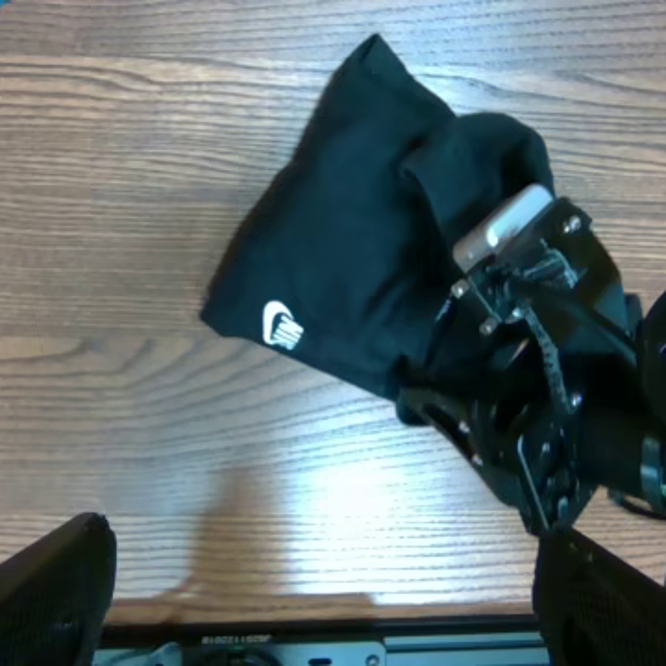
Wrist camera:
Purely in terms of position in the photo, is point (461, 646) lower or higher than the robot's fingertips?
lower
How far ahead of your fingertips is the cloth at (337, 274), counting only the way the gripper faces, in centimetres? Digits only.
23.9
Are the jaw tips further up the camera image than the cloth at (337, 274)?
nope
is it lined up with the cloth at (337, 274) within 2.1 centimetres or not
nope
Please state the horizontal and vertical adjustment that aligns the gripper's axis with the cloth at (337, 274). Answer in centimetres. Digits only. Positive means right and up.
(0.4, -4.3)
